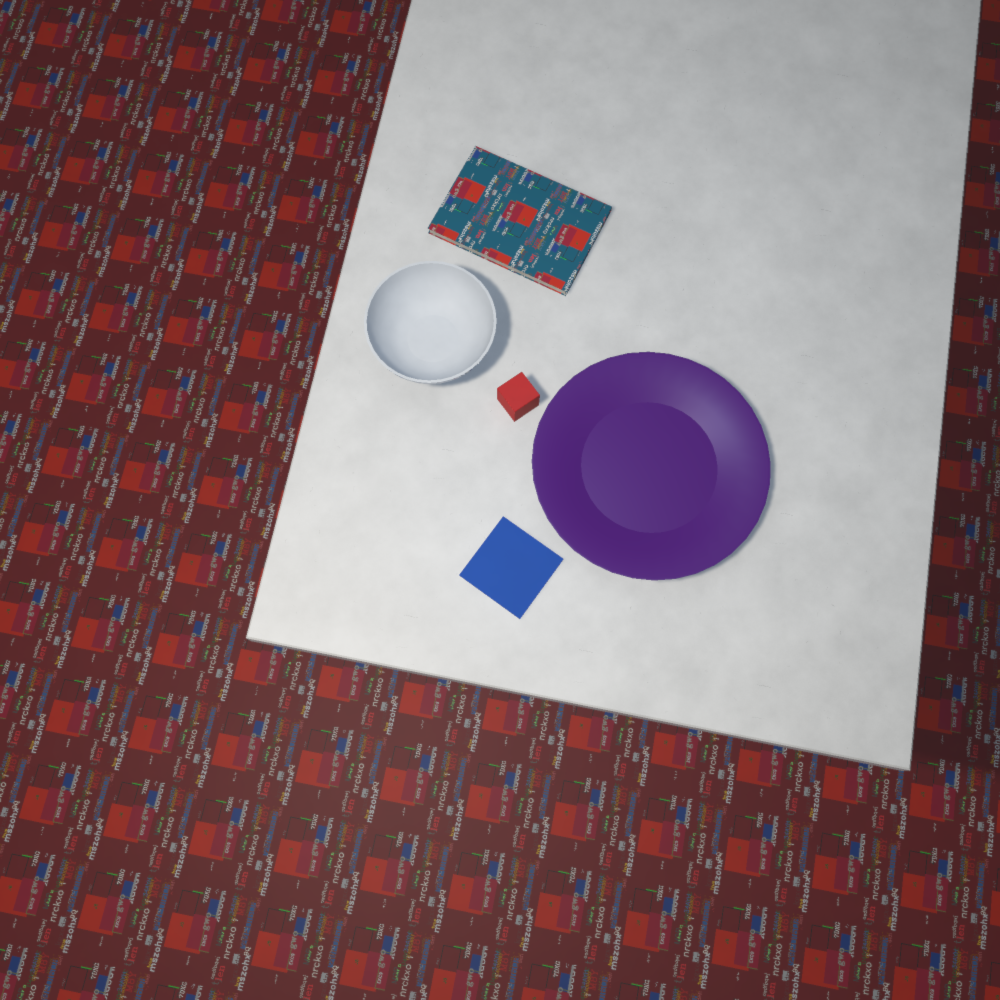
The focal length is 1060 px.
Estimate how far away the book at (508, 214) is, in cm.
130.2
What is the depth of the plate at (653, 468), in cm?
119.9
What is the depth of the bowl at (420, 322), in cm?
121.4
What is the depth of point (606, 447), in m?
1.211
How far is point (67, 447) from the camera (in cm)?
206.1
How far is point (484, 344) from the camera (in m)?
1.214
